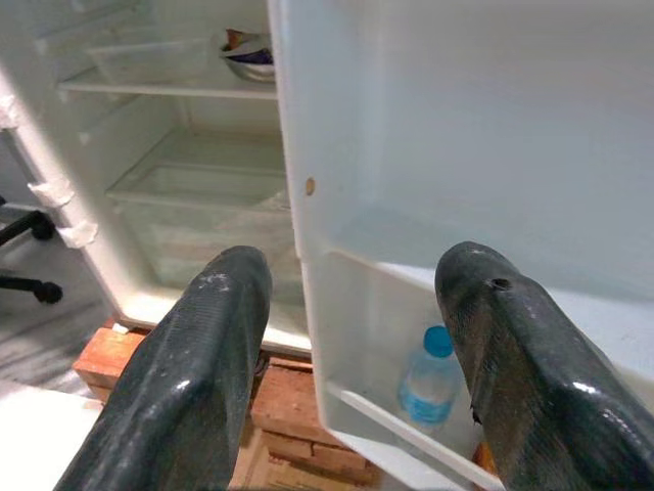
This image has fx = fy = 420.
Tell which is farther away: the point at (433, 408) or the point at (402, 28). the point at (433, 408)
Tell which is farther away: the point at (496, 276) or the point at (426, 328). the point at (426, 328)
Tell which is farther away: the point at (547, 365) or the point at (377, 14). the point at (377, 14)
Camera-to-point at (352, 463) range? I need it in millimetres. 720 mm
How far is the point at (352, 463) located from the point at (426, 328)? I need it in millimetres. 434 mm
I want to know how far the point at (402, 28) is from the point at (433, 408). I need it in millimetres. 367 mm
